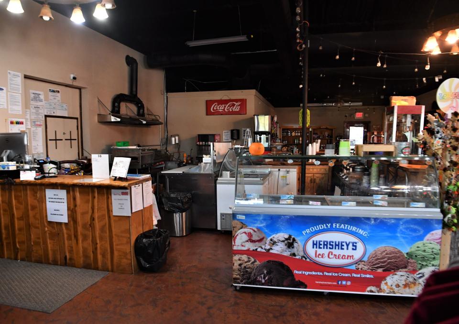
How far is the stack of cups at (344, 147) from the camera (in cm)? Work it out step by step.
Opposite edges: (344, 139), (344, 156)
Real size ≈ 19.2 cm
Size in the image = 156 - 139 = 17 px
Focal length ≈ 280 px
Distance from the camera = focal length × real size / size in the image = 280 × 19.2 / 17 = 316.2 cm
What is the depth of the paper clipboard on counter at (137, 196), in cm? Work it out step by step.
Opposite edges: (136, 184), (137, 211)
Real size ≈ 31.0 cm
Size in the image = √((137 - 136)² + (211 - 184)²) = 27 px
Distance from the camera = focal length × real size / size in the image = 280 × 31.0 / 27 = 321.5 cm
